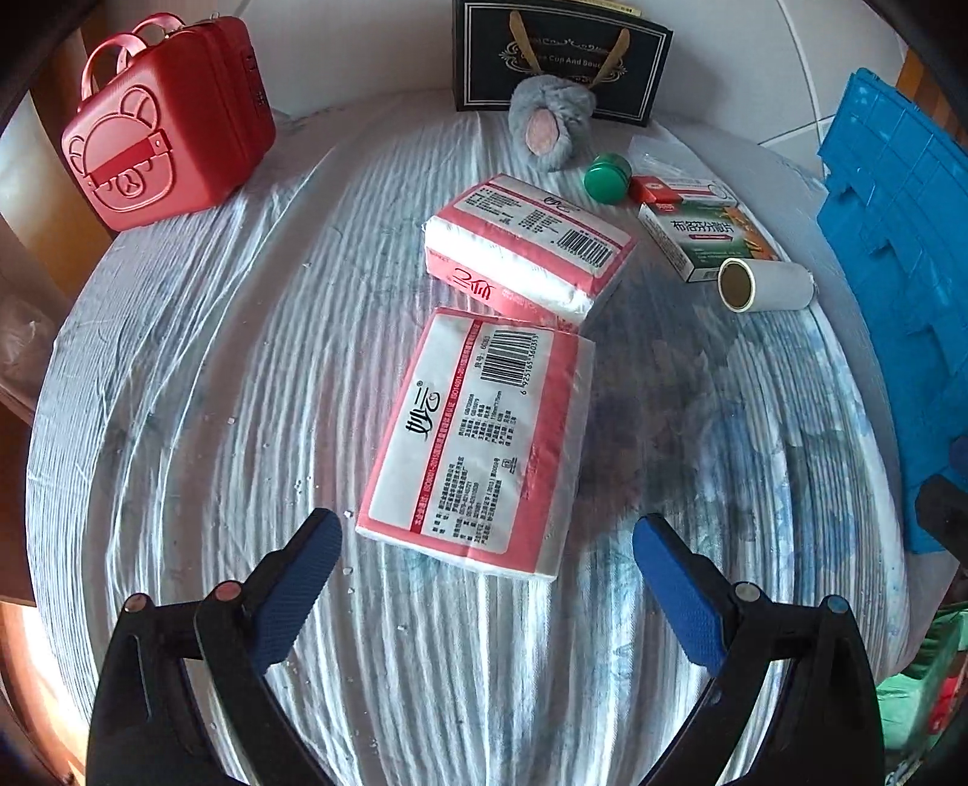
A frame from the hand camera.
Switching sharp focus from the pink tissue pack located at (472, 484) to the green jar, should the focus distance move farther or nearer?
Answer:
farther
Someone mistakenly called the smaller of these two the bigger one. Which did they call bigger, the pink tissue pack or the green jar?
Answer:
the green jar
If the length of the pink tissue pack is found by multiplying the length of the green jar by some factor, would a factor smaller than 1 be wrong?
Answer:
yes
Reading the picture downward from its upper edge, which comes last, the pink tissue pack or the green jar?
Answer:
the pink tissue pack
